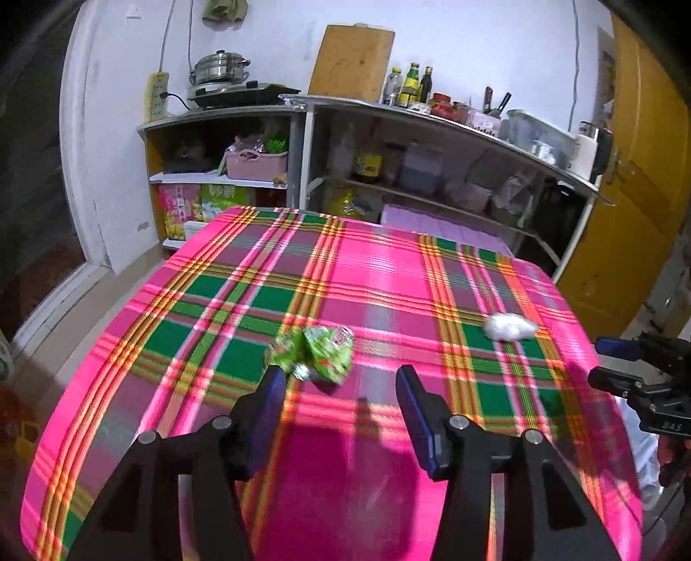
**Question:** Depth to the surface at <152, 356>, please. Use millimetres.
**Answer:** Approximately 176 mm.

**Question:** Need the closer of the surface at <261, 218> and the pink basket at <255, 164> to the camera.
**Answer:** Closer: the surface at <261, 218>

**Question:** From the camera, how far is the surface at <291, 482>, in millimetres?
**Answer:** Depth: 130 mm.

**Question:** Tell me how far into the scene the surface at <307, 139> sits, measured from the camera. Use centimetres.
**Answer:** Somewhere near 70.9 cm.

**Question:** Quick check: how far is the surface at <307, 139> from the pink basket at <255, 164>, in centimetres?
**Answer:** Somewhere around 19.3 cm.

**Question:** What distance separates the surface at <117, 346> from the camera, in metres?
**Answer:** About 0.172 m.

